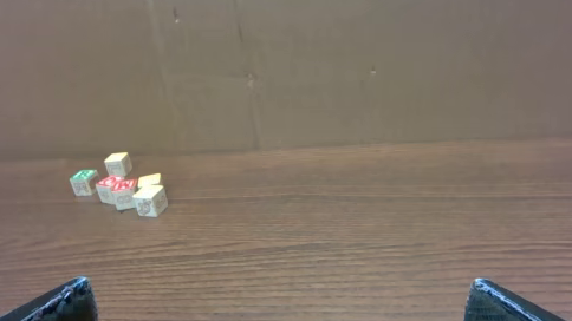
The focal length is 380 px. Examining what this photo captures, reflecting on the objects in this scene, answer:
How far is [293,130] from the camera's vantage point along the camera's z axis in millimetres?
632

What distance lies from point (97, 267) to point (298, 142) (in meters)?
0.352

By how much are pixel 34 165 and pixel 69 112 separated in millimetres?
126

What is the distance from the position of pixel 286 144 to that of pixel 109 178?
0.279 metres

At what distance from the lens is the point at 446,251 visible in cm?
37.4

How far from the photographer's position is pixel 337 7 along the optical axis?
539 millimetres

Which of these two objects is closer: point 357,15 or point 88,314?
point 88,314

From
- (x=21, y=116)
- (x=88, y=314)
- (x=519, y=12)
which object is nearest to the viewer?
(x=88, y=314)

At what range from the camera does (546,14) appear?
0.501 metres

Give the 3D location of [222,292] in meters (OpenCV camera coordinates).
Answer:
(-0.060, 0.124, 0.361)

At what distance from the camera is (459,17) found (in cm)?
51.8

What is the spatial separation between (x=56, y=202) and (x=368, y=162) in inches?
18.61

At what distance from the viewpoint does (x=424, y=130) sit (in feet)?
1.956

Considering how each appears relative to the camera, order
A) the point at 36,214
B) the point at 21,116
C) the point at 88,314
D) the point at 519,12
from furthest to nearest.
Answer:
1. the point at 21,116
2. the point at 36,214
3. the point at 519,12
4. the point at 88,314

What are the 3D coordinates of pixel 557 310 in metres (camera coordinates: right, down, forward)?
(0.211, 0.117, 0.300)

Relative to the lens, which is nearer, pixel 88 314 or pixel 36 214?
pixel 88 314

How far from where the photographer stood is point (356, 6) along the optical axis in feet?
1.751

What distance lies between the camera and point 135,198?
49.1cm

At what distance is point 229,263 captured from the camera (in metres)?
0.397

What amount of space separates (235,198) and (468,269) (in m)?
0.289

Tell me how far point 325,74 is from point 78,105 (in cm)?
45.3

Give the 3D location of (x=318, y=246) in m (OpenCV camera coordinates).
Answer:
(0.034, 0.090, 0.406)

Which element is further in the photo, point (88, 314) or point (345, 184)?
point (345, 184)
